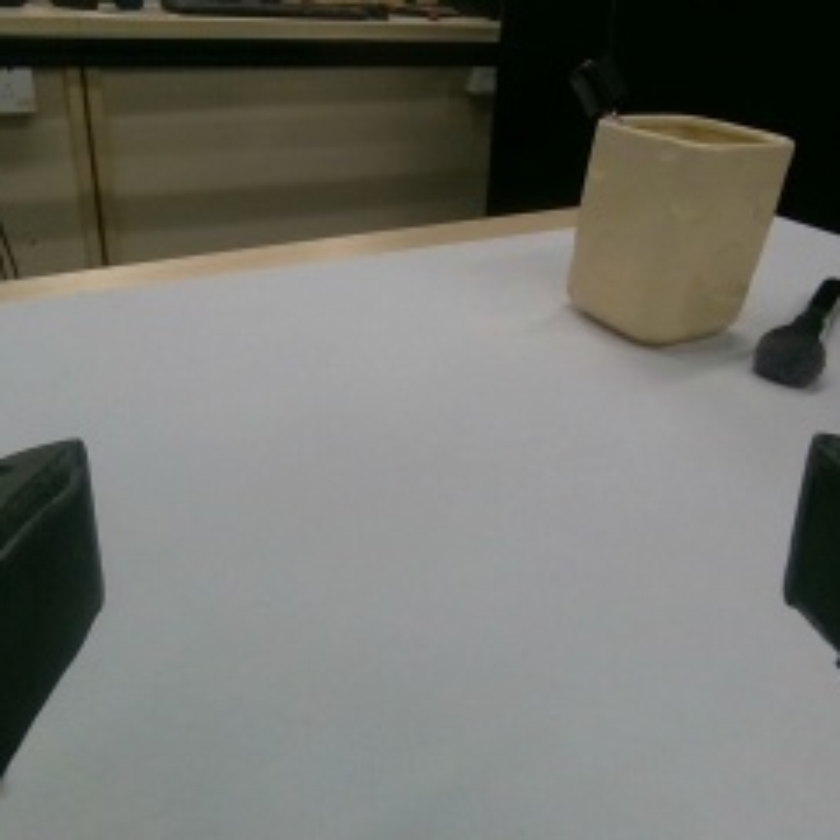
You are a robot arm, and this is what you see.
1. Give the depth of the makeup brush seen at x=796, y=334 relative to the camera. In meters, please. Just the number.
0.388
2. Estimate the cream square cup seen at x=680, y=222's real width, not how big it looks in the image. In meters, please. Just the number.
0.100
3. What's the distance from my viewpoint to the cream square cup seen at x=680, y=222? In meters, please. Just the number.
0.379
